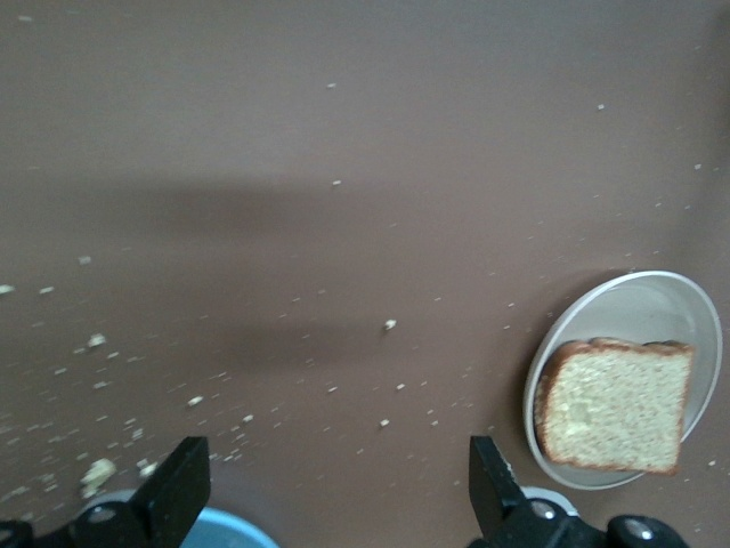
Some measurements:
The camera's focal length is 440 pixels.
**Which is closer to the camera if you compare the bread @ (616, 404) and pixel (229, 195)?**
pixel (229, 195)

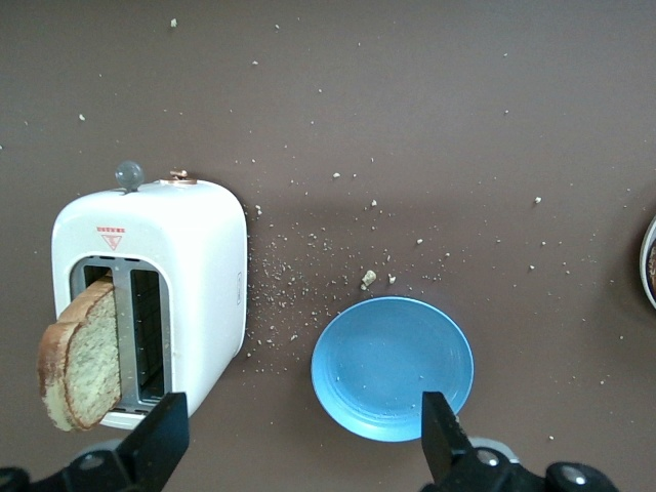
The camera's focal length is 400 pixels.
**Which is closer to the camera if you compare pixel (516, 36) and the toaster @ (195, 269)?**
the toaster @ (195, 269)

